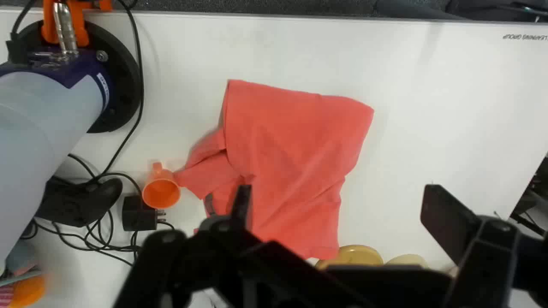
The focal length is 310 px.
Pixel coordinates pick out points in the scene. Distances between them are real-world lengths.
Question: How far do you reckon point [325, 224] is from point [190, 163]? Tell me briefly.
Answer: Roughly 0.279 meters in a straight line.

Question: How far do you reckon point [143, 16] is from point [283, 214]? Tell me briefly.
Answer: Roughly 0.385 meters in a straight line.

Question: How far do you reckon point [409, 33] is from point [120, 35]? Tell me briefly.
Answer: Roughly 0.405 meters in a straight line.

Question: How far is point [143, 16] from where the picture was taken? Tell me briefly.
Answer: Approximately 0.408 meters.

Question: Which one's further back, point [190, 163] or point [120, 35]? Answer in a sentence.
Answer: Point [190, 163] lies farther out.

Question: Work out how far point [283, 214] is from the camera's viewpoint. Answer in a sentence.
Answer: It's 0.581 meters away.

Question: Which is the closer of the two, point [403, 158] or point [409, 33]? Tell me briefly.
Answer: Going with point [409, 33].

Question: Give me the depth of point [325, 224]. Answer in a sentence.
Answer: Its depth is about 0.605 meters.

